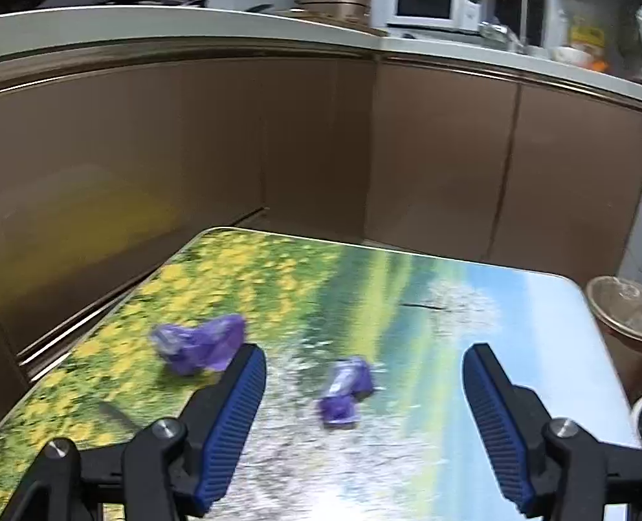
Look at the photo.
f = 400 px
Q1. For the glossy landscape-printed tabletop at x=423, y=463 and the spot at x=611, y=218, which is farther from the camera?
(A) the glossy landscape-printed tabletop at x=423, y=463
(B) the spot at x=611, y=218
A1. B

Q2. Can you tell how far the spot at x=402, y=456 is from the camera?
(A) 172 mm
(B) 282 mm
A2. B

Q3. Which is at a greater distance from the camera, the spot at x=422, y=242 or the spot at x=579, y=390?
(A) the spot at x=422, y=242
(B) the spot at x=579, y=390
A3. A

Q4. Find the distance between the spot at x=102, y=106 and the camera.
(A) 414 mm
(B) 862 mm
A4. A

